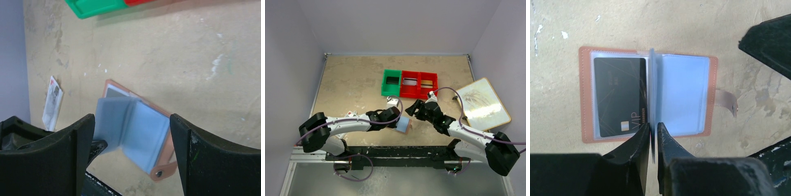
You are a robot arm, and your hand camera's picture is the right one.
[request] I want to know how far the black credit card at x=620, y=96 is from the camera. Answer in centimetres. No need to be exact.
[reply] 18 cm.
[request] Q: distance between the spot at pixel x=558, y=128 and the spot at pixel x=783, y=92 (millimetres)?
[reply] Just about 309 mm.
